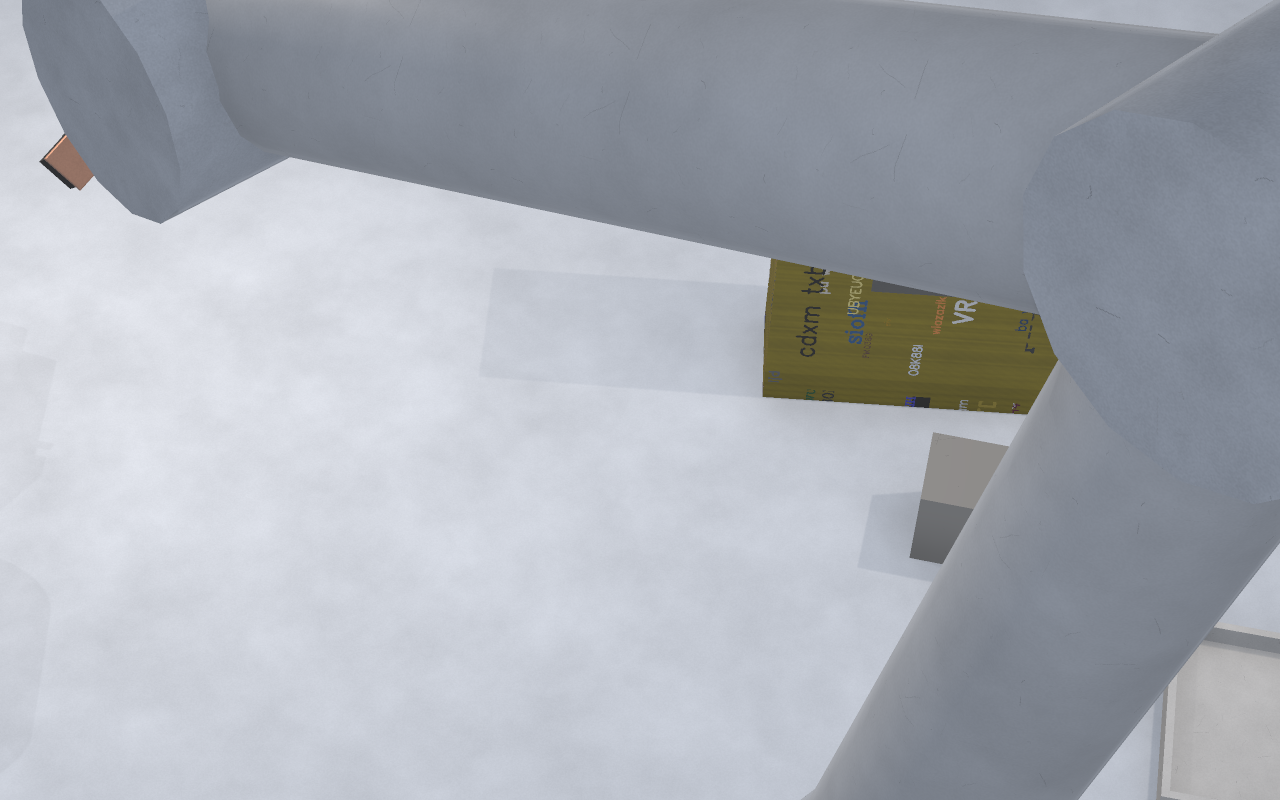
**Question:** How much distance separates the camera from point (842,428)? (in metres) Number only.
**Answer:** 1.36

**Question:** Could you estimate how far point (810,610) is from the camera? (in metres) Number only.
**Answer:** 1.27

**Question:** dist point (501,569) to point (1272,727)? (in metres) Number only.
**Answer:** 0.40

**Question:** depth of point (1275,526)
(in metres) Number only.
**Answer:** 0.68

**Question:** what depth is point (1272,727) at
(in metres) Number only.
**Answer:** 1.23

